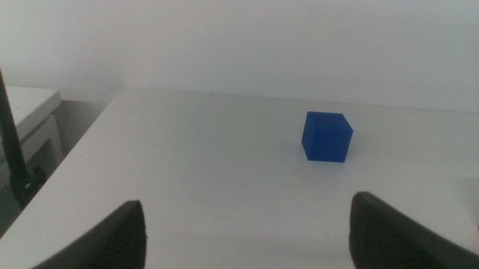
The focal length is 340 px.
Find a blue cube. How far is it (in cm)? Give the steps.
Pixel: (328, 130)
Endpoints: (325, 161), (328, 112)
Span in pixels = √((328 - 325)² + (161 - 112)²) = 49 px
Real span ≈ 6.8 cm
Depth = focal length · real span / span in pixels = 340 · 6.8 / 49 = 47.2 cm
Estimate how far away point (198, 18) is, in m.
0.58
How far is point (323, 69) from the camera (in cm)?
62.5
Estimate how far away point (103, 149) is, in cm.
46.1
